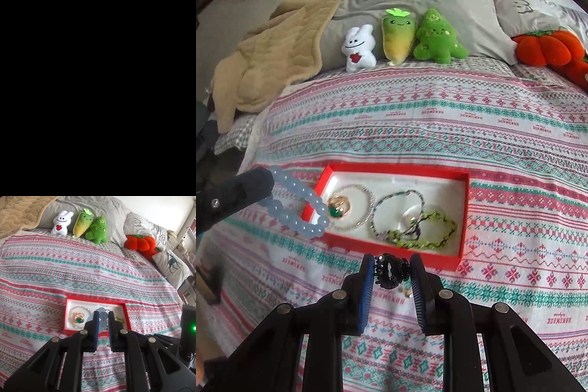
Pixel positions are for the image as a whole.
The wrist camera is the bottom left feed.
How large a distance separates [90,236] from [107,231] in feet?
0.565

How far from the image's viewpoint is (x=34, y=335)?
172 millimetres

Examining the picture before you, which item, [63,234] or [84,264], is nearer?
[84,264]

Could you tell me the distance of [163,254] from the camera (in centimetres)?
68.9

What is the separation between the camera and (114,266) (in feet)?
1.486

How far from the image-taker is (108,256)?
1.531 ft

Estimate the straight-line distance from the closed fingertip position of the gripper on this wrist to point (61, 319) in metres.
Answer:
0.162

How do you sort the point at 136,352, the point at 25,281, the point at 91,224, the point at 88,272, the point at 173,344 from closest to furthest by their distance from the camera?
the point at 136,352
the point at 173,344
the point at 25,281
the point at 88,272
the point at 91,224

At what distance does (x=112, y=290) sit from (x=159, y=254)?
744 millimetres

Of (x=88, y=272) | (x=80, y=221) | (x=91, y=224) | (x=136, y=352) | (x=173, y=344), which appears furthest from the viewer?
(x=91, y=224)

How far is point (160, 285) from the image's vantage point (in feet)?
1.584

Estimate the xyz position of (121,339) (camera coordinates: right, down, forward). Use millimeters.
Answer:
(20, 40, 73)

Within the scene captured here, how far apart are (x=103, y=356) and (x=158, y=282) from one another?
1.685 ft

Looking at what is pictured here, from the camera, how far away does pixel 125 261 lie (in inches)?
19.71

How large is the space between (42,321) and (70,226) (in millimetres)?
599

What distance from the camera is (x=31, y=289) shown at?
24.2 centimetres

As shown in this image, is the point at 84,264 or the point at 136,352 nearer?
the point at 136,352

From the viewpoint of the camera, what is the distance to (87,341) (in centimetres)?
7.2

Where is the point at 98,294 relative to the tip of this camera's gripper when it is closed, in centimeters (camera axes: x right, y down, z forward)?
(-0.6, -2.8, 19.8)

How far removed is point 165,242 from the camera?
32.89 inches

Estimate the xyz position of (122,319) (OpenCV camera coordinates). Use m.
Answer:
(0.075, 0.079, 0.268)

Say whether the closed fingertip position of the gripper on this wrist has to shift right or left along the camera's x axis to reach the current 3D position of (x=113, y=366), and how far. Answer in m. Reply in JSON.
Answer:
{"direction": "right", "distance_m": 0.034}

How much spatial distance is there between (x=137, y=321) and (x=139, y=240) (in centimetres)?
73.5

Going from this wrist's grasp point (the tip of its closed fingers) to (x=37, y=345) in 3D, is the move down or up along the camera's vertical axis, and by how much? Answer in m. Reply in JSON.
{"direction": "down", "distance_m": 0.096}

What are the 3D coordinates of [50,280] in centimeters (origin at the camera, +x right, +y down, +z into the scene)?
(-16.0, -4.4, 27.7)

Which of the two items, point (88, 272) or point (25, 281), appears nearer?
point (25, 281)

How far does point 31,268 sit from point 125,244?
792 millimetres
